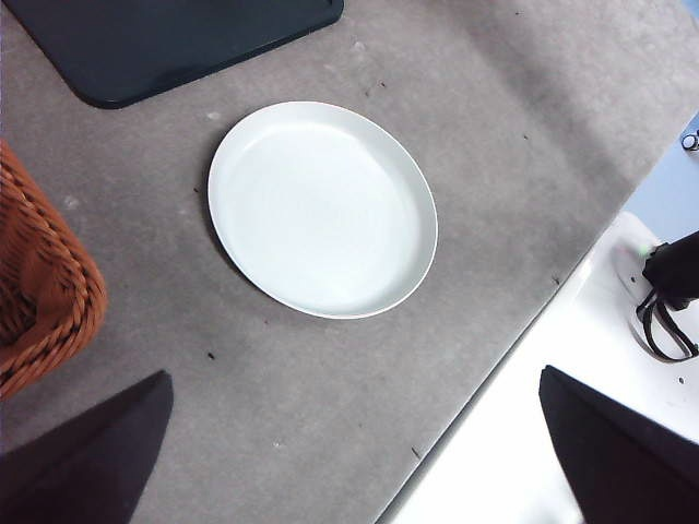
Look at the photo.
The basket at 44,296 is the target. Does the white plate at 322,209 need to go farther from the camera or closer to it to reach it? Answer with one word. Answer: closer
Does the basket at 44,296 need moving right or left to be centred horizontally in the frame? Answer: right
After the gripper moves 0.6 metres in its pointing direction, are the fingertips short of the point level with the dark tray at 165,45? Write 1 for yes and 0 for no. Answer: 0
